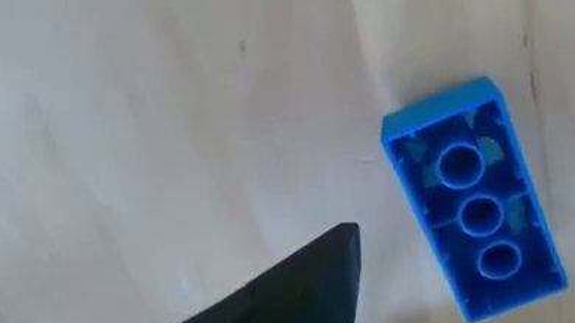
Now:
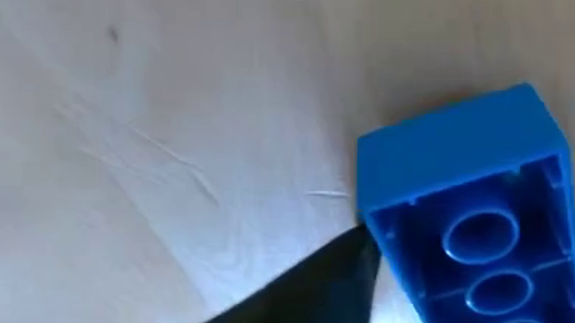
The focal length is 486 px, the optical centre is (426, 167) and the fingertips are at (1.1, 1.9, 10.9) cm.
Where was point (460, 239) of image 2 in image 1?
[448, 170]
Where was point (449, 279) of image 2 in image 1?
[445, 211]
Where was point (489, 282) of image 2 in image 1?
[472, 205]
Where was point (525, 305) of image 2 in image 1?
[501, 228]
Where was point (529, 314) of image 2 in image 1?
[506, 237]
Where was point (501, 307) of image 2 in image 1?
[485, 230]
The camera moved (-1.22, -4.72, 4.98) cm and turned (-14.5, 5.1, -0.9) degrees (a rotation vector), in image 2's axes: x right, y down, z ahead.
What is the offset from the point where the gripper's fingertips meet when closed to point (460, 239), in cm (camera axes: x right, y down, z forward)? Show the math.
Match in image 1: (448, 170)
Lens distortion: small
Without the rotation = (448, 170) rotated by (14.5, -5.1, 0.9) degrees = (405, 44)
Parallax in y = 44 − 239 = -195 px
Pixels from centre = 44 − 167 = -123 px
Depth = (focal length × move down − pixels from centre × move ahead) / parallax = (486 × (-4.72) − (-123) × 4.98) / (-195) = (-2293.92 − (-612.54)) / (-195) = -1681.38 / (-195) = 8.6 cm
Right of the camera = (x − centre x) × depth / focal length = (460 − 426) × 8.6 / 486 = 0.6 cm
Down from the camera = (y − centre y) × depth / focal length = (239 − 167) × 8.6 / 486 = 1.3 cm
From the fingertips = (right, down, depth) − fingertips = (0.6, 1.3, 8.6) − (1.1, 1.9, 10.9) = (-0.5, -0.6, -2.3) cm
Between the fingers? maybe
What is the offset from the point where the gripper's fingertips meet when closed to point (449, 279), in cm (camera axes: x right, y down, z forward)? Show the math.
Match in image 1: (445, 211)
Lens distortion: small
Without the rotation = (445, 211) rotated by (14.5, -5.1, 0.9) degrees = (402, 87)
Parallax in y = 87 − 279 = -192 px
Pixels from centre = 87 − 167 = -80 px
Depth = (focal length × move down − pixels from centre × move ahead) / parallax = (486 × (-4.72) − (-80) × 4.98) / (-192) = (-2293.92 − (-398.4)) / (-192) = -1895.52 / (-192) = 9.9 cm
Right of the camera = (x − centre x) × depth / focal length = (449 − 426) × 9.9 / 486 = 0.5 cm
Down from the camera = (y − centre y) × depth / focal length = (279 − 167) × 9.9 / 486 = 2.3 cm
From the fingertips = (right, down, depth) − fingertips = (0.5, 2.3, 9.9) − (1.1, 1.9, 10.9) = (-0.6, 0.4, -1.0) cm
Between the fingers? yes
